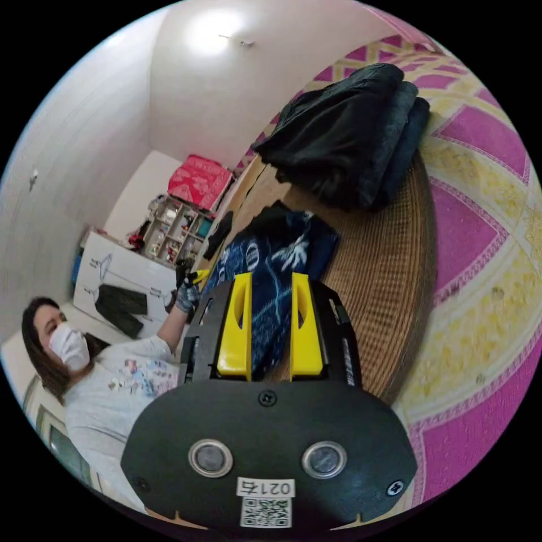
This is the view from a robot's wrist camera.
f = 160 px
I want to know how far the spot at pixel (135, 287) is from the camera. Report lengths in feet. Leave out the unit.
Answer:
6.8
Let me check the distance from the spot at pixel (145, 321) to the spot at pixel (407, 253). Report lengths in feet. Leave out the unit.
Answer:
10.5
From where this photo was taken, how far away is the spot at pixel (237, 169), in feet? Leave out the unit.
Answer:
8.2
Is the gap between the camera and the spot at pixel (407, 253) smaller than 0.4 feet? Return a boolean.
Answer:
False
What's the distance to the spot at pixel (366, 287) from the camera position, in feet? Leave out the unit.
Answer:
0.7
